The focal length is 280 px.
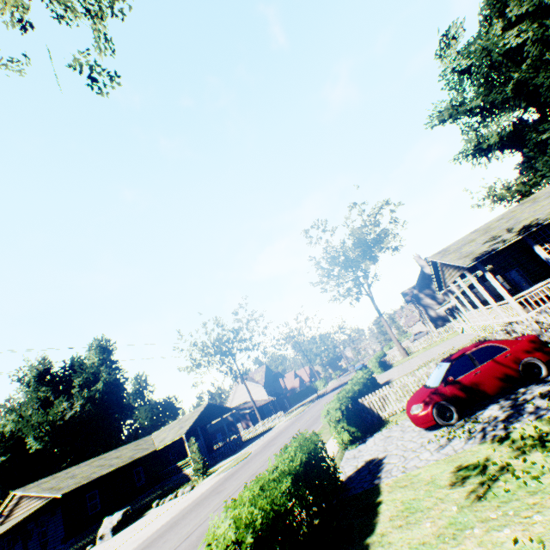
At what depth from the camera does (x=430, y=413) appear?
889 centimetres

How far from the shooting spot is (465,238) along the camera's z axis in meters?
18.9

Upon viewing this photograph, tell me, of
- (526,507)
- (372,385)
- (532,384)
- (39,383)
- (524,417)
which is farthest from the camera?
(39,383)

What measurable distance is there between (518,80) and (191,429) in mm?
60572

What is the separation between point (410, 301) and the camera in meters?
47.3

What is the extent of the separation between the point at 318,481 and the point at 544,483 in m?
4.32

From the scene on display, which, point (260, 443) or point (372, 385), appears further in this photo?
point (260, 443)

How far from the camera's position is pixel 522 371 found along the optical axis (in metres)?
8.62

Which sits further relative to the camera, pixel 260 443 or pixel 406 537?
pixel 260 443

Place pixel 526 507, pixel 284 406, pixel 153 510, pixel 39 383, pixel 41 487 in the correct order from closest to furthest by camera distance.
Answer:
pixel 526 507
pixel 153 510
pixel 41 487
pixel 39 383
pixel 284 406

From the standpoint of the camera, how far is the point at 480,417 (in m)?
8.21

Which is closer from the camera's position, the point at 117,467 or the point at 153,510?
the point at 153,510

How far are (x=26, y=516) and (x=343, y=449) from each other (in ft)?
86.0

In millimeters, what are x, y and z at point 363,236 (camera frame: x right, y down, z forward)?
(14234, -6180, 44438)

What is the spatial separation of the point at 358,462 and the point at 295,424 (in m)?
22.0

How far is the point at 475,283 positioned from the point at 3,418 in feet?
206

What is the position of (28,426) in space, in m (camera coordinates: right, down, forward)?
(-33.46, 20.61, 37.38)

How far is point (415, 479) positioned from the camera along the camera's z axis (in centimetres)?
681

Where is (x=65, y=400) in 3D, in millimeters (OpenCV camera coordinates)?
(-34623, 20830, 45500)

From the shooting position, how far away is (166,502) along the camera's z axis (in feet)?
76.9

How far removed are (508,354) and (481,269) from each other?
728cm

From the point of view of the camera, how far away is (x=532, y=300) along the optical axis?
46.6 ft

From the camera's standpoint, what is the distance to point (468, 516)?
479 centimetres
